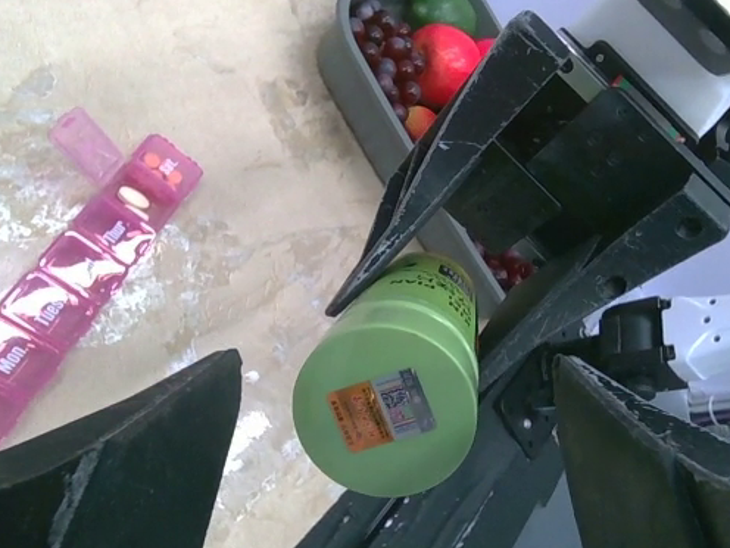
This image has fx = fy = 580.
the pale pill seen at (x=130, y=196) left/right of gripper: left
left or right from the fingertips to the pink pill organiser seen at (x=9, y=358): left
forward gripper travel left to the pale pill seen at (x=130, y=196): 18.7 centimetres
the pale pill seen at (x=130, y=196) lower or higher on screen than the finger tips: higher
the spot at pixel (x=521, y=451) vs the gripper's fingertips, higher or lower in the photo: lower
